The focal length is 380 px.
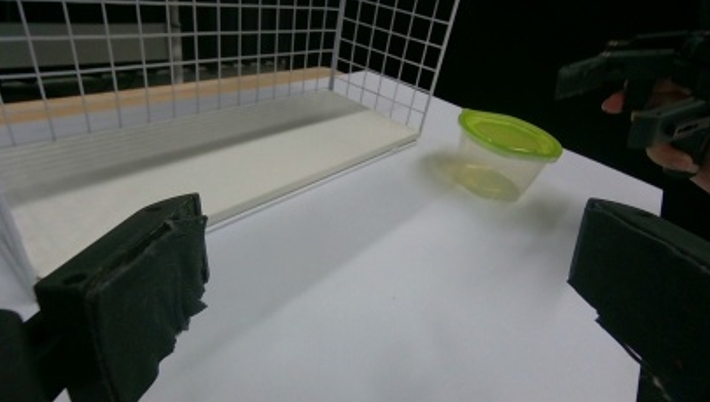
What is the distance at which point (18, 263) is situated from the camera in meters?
0.197

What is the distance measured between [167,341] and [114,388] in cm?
1.5

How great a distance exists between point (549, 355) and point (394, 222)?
0.484 feet

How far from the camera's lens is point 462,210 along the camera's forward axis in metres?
0.362

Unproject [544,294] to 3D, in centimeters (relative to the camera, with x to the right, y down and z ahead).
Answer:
(14.1, 7.0, 28.3)

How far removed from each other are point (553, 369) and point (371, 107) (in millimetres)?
391

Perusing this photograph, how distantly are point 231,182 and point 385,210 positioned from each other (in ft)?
0.435

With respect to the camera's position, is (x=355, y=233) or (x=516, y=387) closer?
(x=516, y=387)

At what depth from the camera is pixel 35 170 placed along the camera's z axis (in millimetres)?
268

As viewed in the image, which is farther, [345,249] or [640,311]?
[345,249]

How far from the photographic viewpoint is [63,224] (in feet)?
0.759

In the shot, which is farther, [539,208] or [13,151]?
[539,208]

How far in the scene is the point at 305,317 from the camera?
0.227 m

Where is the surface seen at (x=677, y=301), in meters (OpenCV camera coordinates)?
(0.062, 0.019, 0.072)

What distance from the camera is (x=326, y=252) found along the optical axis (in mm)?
279

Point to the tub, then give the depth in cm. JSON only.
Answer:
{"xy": [506, 152], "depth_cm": 34.7}

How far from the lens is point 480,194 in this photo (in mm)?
391

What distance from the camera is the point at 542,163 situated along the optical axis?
14.01 inches
